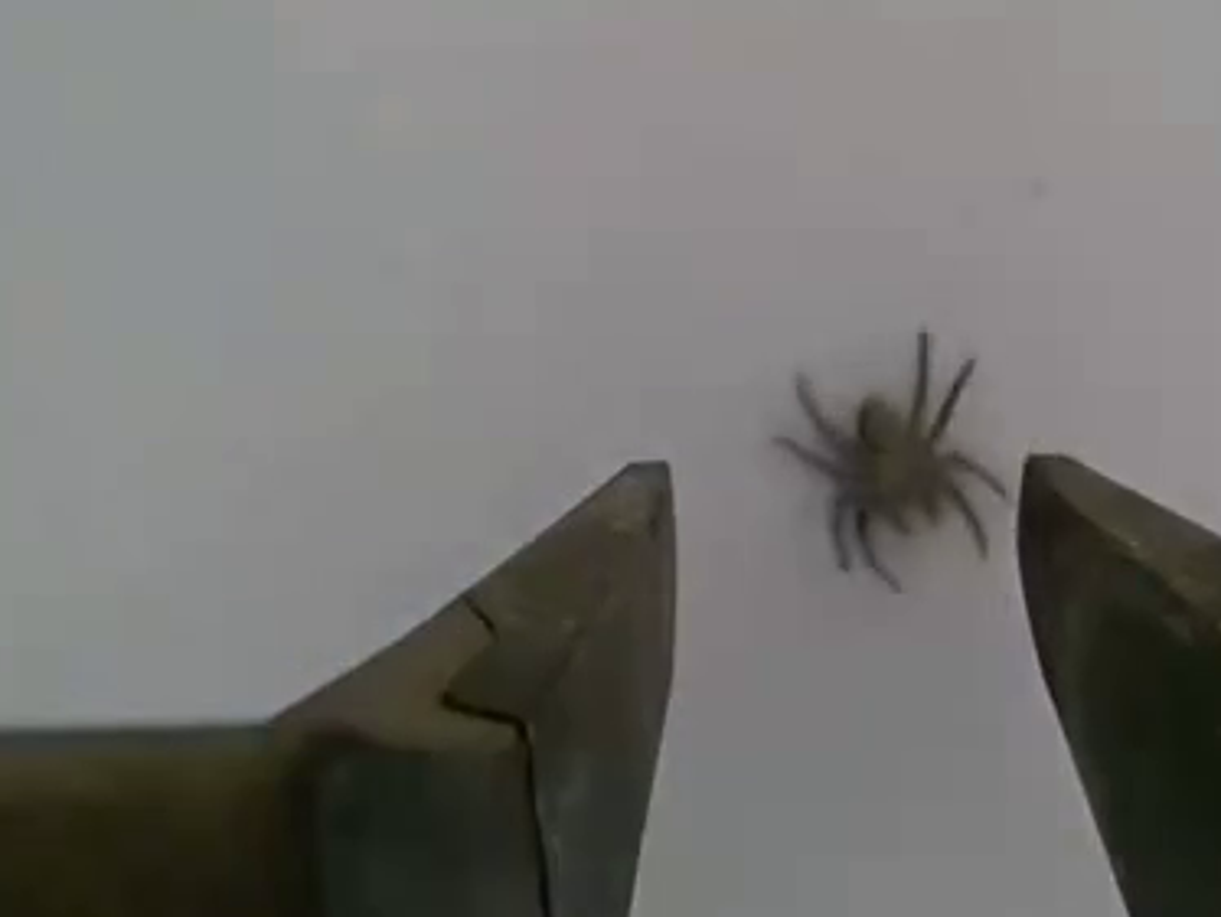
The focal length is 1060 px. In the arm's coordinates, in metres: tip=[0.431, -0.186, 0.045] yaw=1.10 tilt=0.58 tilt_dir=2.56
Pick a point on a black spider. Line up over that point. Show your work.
Black spider: pixel (883, 468)
Going straight down, the gripper lands at: (791, 538)
Error right in the picture ≈ 0.013 m
Error up in the picture ≈ 0.010 m
Picture right, in the arm's axes = (cos(yaw), sin(yaw)) = (cos(1.10), sin(1.10)) = (0.454, 0.891)
Picture up, in the arm's axes = (-sin(yaw), cos(yaw)) = (-0.891, 0.454)
Move = error right × picture right + error up × picture up = 0.013 × (0.454, 0.891) + 0.010 × (-0.891, 0.454) = (-0.003, 0.016) m
New position = tip + move = (0.431, -0.186) + (-0.003, 0.016) = (0.428, -0.170) m
Distance to move = √((-0.003)² + 0.016²) = 0.016 m
Lined up to begin with (within 0.02 m)? 0.016 < 0.02, so yes
